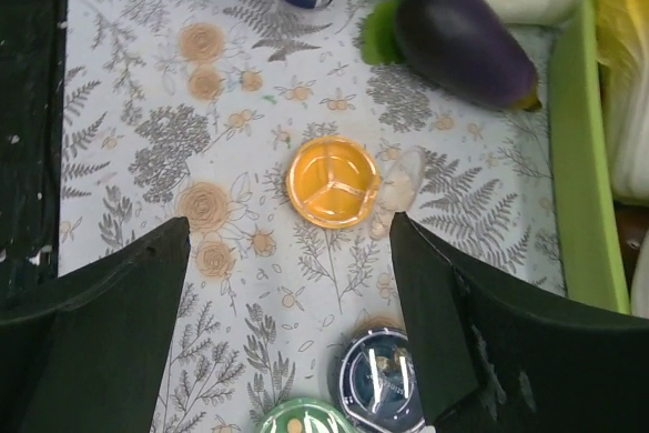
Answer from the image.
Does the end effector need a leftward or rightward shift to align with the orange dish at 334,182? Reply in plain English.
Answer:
In this image, the orange dish at 334,182 sits on the gripper's right.
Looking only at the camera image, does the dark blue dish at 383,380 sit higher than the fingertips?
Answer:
No.
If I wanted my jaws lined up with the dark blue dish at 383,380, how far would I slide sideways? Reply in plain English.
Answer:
Compared with the fingertips, the dark blue dish at 383,380 sits off to the side by 6.4 cm right.
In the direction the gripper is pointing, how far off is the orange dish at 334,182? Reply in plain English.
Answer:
Only counting the approach direction, the orange dish at 334,182 is forward of the fingertip plane by 14.0 cm.
